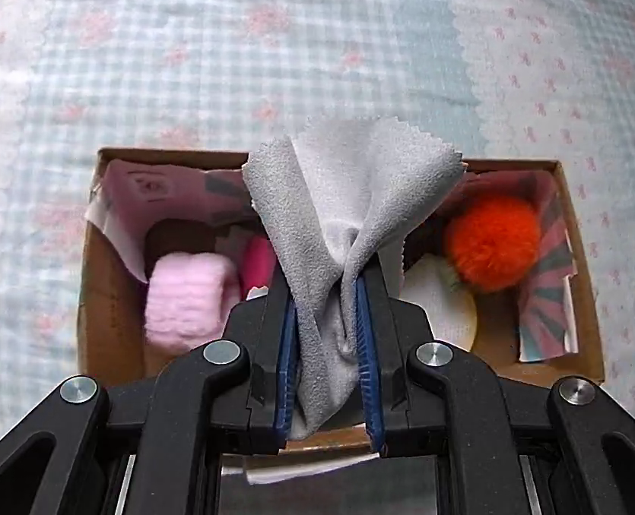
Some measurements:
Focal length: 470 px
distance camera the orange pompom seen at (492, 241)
About 0.311 m.
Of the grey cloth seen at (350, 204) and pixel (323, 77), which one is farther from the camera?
Pixel (323, 77).
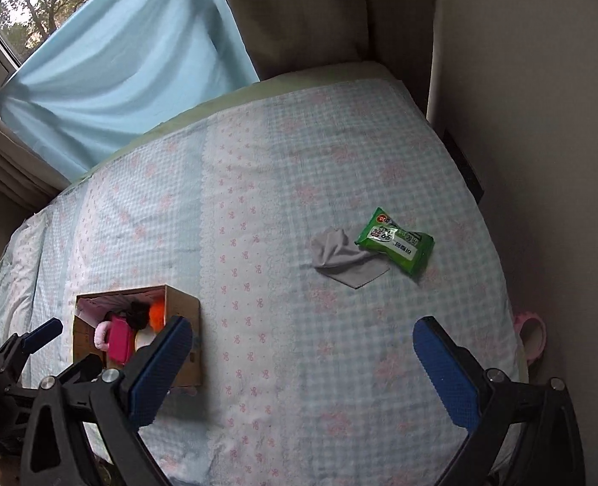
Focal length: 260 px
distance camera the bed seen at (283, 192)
About 0.510 m.
